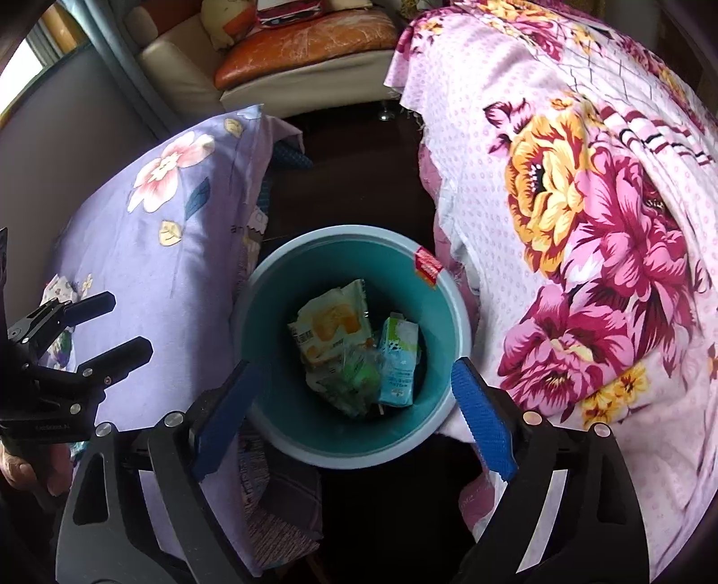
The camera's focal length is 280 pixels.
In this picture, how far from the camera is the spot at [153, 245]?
25.1 cm.

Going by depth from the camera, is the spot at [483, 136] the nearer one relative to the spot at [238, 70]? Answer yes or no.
Yes.

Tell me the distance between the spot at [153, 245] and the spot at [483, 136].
36.7 cm.

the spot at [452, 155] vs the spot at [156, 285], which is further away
The spot at [452, 155].

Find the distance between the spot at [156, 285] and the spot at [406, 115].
111.6 cm.

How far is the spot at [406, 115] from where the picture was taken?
97.1 cm.

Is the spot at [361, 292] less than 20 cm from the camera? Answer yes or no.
No.

